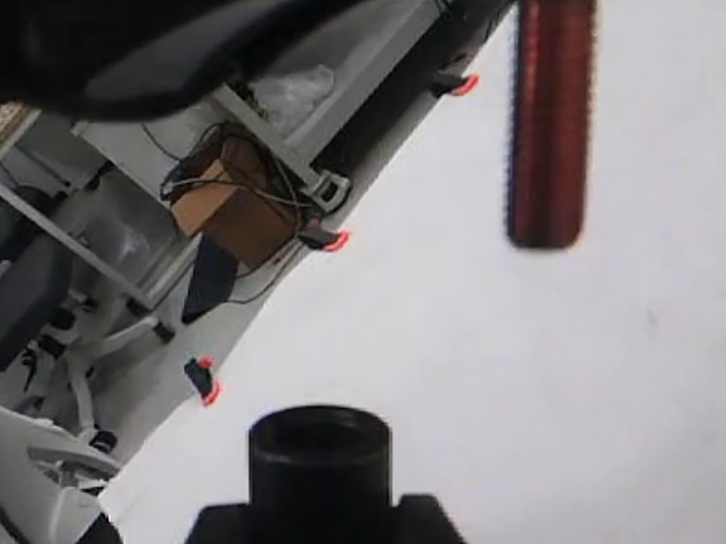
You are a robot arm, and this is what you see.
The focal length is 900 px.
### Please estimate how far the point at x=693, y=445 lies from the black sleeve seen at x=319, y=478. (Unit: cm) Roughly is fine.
30 cm

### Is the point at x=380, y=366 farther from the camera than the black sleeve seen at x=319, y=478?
Yes

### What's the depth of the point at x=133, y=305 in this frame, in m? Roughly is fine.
3.46 m

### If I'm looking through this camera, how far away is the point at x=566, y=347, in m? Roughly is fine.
0.44 m

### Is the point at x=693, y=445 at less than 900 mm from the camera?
Yes

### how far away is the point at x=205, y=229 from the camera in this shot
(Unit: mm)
2781 mm

